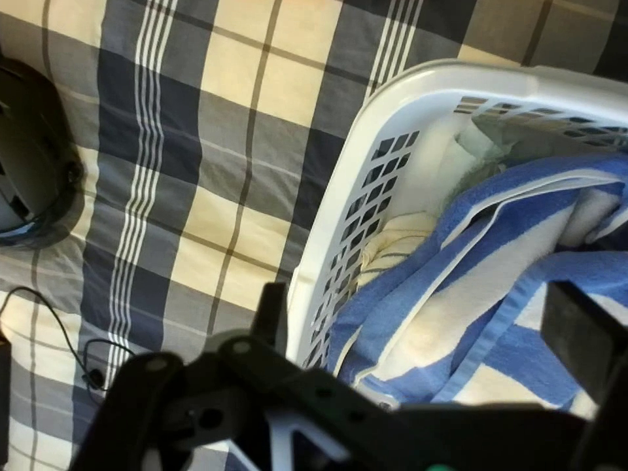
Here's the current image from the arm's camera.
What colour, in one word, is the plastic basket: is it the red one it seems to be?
White
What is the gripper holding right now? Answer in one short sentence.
The gripper doesn't appear to be holding anything; its jaws are open over the edge of the basket.
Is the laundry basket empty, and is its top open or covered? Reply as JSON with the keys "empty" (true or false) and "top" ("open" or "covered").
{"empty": false, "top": "open"}
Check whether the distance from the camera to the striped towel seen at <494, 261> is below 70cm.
Yes
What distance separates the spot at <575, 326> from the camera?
13.8cm
